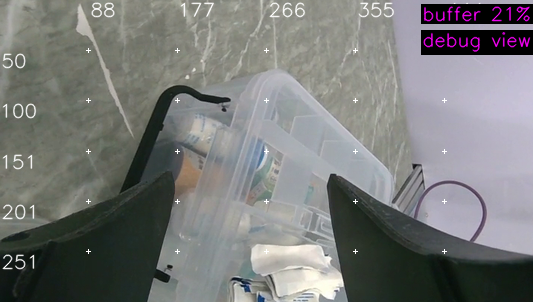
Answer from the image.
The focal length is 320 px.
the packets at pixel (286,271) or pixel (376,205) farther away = packets at pixel (286,271)
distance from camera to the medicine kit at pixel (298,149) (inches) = 8
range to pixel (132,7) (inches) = 10
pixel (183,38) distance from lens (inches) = 11
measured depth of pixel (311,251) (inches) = 9
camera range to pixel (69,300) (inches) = 3
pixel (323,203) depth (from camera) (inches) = 10
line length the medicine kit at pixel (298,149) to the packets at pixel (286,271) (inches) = 3
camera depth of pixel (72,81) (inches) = 9
